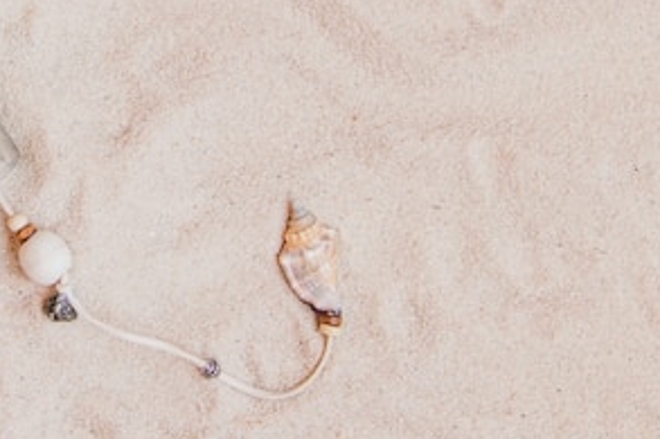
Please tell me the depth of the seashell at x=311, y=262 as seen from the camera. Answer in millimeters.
669

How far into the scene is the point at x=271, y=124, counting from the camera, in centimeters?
67.7

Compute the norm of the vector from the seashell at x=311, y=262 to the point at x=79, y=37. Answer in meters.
0.105

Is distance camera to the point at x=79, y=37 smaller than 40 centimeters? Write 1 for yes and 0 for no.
0

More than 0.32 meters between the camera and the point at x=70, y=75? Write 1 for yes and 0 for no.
1

